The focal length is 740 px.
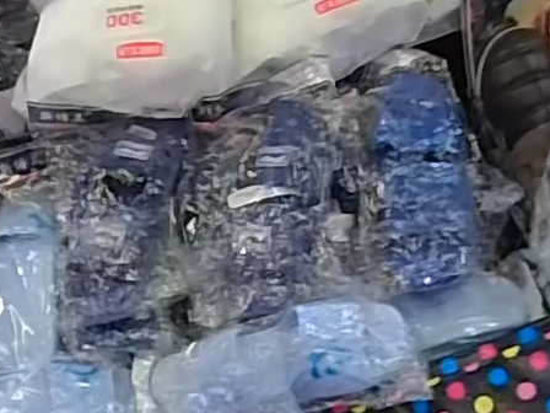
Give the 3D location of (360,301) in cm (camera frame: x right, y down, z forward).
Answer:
(9.5, 10.7, 83.4)

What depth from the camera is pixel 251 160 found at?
3.050ft

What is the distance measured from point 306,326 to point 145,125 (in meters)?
0.379

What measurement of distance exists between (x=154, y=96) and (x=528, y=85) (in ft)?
1.653

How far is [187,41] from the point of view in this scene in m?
0.949

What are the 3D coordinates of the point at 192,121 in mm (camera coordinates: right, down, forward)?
(-114, -118, 1015)

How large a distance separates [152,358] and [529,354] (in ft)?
1.406

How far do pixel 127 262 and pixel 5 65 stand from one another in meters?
0.354

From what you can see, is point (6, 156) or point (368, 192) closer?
point (368, 192)

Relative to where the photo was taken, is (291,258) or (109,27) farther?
(109,27)

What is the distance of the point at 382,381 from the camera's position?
78.0 centimetres

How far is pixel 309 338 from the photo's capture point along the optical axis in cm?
79.3

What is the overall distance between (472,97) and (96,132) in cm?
52.9

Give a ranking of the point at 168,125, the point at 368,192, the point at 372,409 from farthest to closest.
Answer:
the point at 168,125 → the point at 368,192 → the point at 372,409

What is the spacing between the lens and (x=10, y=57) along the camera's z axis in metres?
1.014

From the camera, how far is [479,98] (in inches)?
41.50

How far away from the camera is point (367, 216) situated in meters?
0.895

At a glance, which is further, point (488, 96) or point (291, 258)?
point (488, 96)

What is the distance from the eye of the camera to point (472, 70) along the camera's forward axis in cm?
105.7

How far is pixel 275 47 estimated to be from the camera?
980 millimetres

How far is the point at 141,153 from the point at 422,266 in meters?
0.377

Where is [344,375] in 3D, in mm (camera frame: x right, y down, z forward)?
(73, 177, 781)

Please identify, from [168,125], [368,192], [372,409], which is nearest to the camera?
[372,409]
